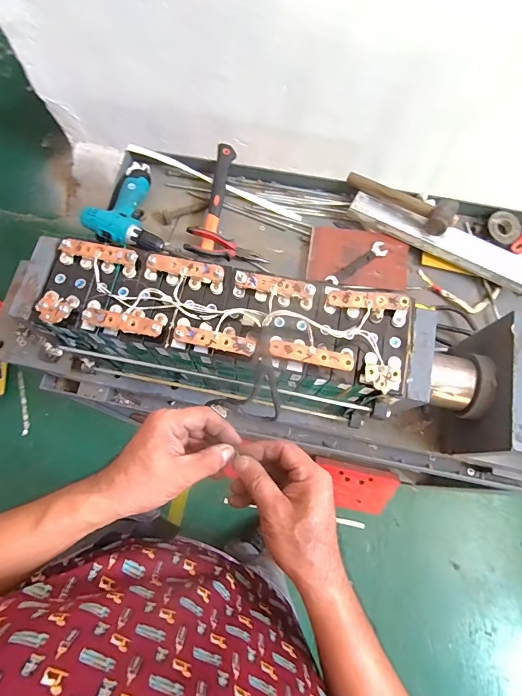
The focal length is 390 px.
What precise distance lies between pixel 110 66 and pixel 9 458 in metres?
1.452

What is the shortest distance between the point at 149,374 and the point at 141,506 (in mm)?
390

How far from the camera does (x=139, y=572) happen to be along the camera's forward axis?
1.124 ft

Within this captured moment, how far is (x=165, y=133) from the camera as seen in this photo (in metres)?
1.539

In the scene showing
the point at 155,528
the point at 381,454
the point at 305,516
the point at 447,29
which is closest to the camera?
the point at 305,516

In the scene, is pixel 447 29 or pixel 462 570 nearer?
pixel 447 29

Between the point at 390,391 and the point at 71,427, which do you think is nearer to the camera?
the point at 390,391

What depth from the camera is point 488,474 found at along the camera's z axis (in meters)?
0.746

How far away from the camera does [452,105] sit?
1.216 meters

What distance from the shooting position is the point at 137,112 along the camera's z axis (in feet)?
4.895

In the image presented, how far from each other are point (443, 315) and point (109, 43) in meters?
1.400

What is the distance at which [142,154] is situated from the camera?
0.957m

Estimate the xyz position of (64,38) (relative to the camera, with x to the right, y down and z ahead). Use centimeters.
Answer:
(-65.5, -102.7, 127.8)

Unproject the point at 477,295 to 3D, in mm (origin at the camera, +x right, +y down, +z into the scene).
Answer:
(470, -113, 871)

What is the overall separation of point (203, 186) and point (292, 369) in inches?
24.43

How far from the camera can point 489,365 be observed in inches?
23.02

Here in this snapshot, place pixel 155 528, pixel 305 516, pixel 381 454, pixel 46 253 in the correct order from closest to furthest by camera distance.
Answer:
pixel 305 516 < pixel 155 528 < pixel 46 253 < pixel 381 454

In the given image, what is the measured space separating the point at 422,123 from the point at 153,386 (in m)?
1.170

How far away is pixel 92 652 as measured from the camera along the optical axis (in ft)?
0.725

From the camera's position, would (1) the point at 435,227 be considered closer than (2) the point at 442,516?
Yes

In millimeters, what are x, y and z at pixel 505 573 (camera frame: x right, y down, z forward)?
(836, 775, 1363)

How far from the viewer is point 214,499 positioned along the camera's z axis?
1283 millimetres

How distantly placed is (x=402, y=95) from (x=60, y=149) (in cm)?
158.3
